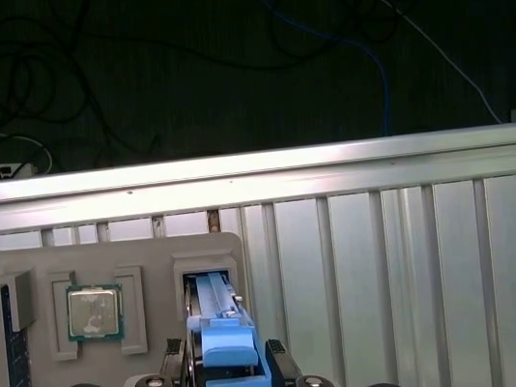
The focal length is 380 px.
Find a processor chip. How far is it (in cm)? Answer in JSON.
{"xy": [94, 306], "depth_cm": 25.4}
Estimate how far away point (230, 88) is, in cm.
110.7
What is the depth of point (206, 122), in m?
1.11
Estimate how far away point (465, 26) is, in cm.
112.5
